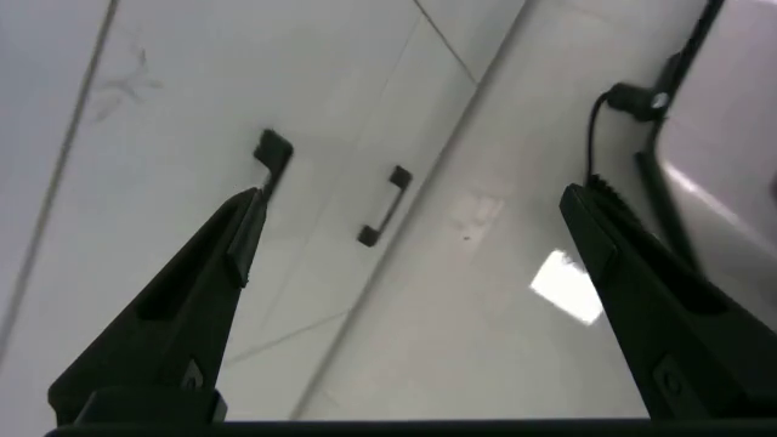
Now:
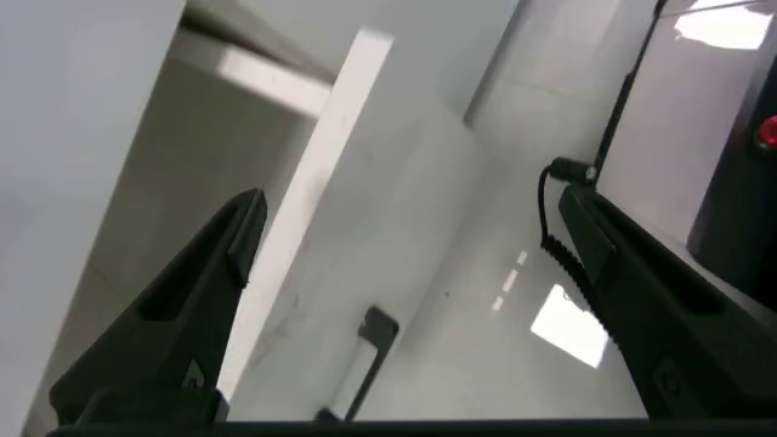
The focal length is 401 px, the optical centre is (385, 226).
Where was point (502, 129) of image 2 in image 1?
[544, 58]
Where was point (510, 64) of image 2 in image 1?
out of view
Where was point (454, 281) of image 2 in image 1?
[476, 224]
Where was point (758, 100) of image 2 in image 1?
out of view
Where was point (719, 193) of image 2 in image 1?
out of view
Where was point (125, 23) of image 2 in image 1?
out of view
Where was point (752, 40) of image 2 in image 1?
out of view
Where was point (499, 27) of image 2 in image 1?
out of view
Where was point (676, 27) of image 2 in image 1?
out of view
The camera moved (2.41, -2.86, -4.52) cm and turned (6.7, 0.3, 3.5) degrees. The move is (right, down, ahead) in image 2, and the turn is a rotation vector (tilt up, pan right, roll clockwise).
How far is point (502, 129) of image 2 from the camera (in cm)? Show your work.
Same point in image 1: (544, 58)
Lens distortion: small
Corrected for the turn = (544, 58) rotated by (-6.7, -0.3, -3.5) degrees = (526, 102)
Disparity in y = 102 - 129 = -27 px
Pixels from centre = 102 - 226 = -124 px
Depth = (focal length × move down - pixels from centre × move ahead) / disparity = (401 × (-2.86) - (-124) × (-4.52)) / (-27) = (-1146.86 - 560.48) / (-27) = -1707.34 / (-27) = 63.2 cm
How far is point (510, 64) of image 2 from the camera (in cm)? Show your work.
Same point in image 1: out of view, so can't triangulate
Depth by eye ≈ 63.7 cm
